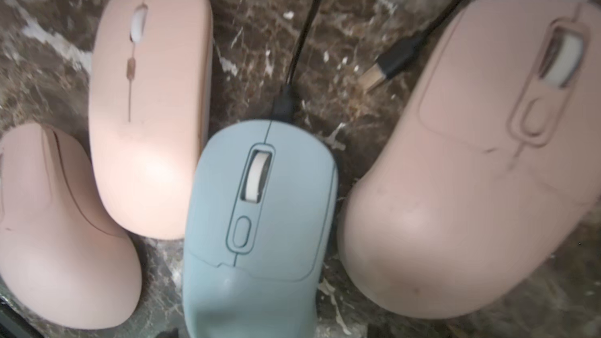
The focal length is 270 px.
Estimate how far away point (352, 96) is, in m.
0.11
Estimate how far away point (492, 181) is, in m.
0.07
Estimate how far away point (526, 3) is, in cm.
8.0
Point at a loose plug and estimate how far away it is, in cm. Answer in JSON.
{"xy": [384, 67], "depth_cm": 10.6}
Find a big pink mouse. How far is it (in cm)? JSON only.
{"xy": [494, 169], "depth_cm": 7.2}
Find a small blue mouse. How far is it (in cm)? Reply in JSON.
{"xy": [256, 244], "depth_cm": 9.4}
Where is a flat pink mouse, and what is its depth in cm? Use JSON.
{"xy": [152, 119], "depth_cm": 11.2}
